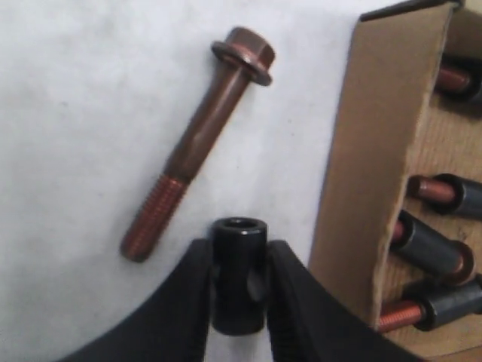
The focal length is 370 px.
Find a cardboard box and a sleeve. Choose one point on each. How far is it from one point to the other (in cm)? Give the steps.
Cardboard box: at (361, 173), depth ≈ 12.2 cm
Sleeve: at (239, 291), depth ≈ 10.7 cm
Offset across the image ≈ 5.2 cm
Depth offset = 12.2 - 10.7 = 1.5 cm
Distance = √(offset across the image² + depth offset²) = √(5.2² + 1.5²) = 5.4 cm
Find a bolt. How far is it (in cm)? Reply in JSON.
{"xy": [202, 139], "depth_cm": 10.6}
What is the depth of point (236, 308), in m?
0.107
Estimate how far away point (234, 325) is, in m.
0.107
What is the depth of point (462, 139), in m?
0.169
